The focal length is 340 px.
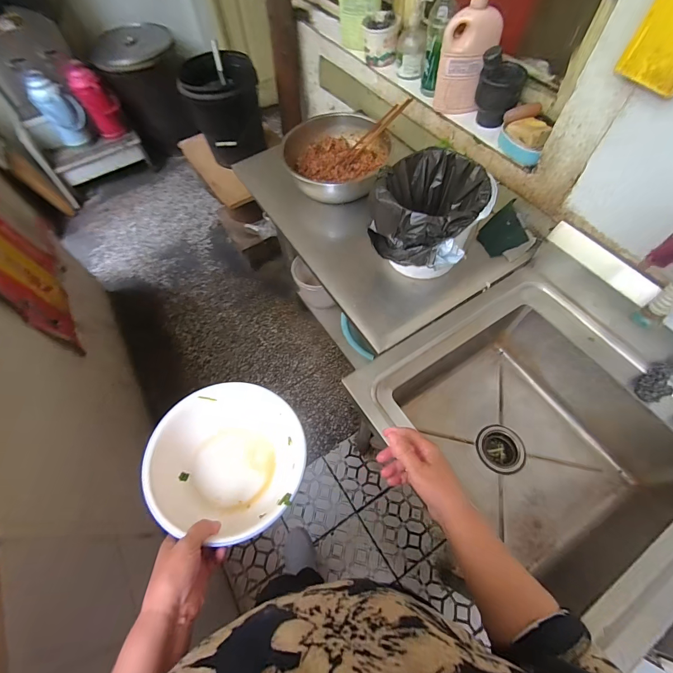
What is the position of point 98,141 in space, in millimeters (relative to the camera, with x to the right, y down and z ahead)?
(-1435, -1179, 2032)

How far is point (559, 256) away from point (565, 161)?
22.3cm

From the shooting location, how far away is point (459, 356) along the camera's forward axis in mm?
925

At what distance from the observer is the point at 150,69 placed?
6.593 feet

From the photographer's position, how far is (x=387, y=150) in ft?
3.135

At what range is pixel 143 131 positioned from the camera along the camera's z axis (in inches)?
85.41

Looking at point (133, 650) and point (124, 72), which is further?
point (124, 72)

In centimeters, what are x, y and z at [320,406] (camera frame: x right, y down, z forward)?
(-7.3, 31.0, 148.8)

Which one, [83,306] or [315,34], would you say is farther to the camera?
[83,306]

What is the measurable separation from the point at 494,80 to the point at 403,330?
0.619 m

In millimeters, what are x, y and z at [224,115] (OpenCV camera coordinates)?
(-441, -873, 1332)

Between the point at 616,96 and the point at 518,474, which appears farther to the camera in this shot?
the point at 518,474

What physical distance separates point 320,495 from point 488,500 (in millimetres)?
718

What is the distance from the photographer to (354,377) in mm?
714

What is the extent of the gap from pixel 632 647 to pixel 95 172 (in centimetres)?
295.4

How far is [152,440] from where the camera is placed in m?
0.474

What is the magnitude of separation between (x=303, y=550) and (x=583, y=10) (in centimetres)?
165.7

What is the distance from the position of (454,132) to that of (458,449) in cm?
82.7

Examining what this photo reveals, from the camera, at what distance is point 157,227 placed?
80.79 inches

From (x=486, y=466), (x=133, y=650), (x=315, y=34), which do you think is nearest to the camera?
(x=133, y=650)

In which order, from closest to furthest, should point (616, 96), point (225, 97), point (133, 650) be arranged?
point (133, 650) < point (616, 96) < point (225, 97)

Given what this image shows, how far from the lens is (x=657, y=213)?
1.995 ft

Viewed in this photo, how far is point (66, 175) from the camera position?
6.718 feet
